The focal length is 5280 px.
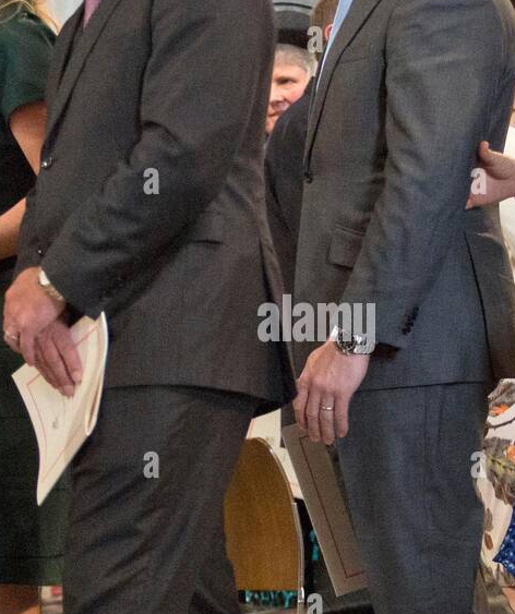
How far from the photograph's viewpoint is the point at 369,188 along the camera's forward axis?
8486 millimetres

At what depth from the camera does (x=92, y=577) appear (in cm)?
720

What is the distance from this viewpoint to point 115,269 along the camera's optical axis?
7.27 metres

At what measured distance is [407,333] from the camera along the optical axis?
822 cm

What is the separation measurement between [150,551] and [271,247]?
63 cm

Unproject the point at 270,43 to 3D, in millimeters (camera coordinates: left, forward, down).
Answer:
(-18, 7631, -381)

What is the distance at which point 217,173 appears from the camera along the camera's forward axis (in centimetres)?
738

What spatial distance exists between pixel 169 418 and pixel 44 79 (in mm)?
1152

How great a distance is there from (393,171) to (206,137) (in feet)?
2.93

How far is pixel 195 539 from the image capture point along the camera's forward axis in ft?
24.0

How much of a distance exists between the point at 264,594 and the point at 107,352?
587cm

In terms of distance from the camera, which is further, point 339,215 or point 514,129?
point 514,129

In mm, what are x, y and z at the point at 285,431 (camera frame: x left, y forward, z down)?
(-57, 10724, 253)

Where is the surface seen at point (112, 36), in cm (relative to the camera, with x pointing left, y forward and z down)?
(21, 756, -39)

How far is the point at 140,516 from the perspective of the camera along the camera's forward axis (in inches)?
285

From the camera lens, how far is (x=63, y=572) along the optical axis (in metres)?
7.63

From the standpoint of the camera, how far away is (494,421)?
1100 centimetres

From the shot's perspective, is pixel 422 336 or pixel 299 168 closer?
pixel 422 336

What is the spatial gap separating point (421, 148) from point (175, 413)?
100 centimetres

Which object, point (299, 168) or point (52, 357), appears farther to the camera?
point (299, 168)

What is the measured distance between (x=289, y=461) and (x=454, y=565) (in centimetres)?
361
